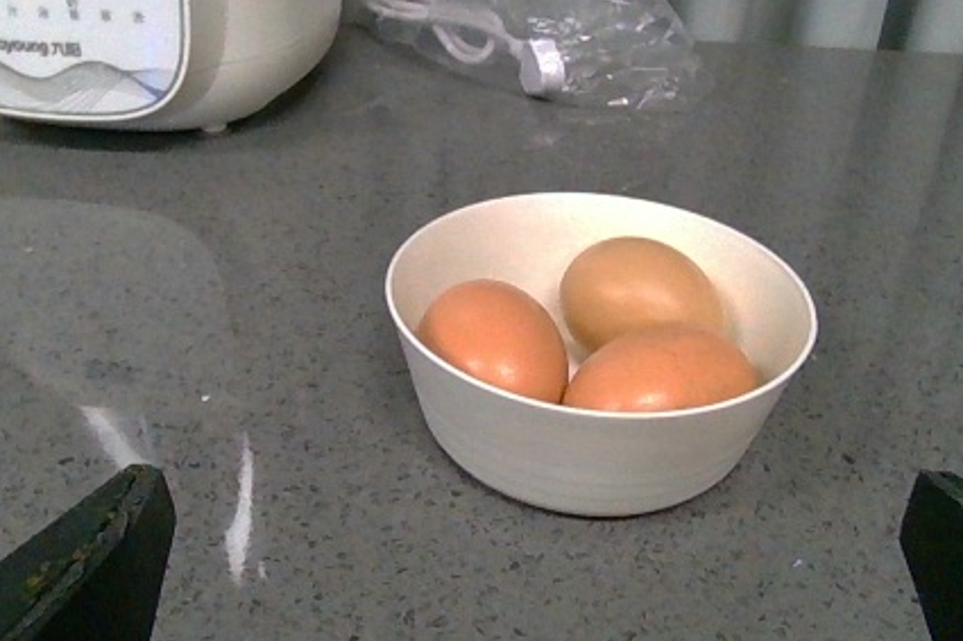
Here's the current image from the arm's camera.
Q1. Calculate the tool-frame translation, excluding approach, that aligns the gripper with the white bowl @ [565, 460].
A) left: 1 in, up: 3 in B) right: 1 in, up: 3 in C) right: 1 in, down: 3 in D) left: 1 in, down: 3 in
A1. C) right: 1 in, down: 3 in

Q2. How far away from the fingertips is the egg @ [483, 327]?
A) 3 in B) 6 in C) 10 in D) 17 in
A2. B) 6 in

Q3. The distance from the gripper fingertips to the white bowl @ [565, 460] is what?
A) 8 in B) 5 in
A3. B) 5 in

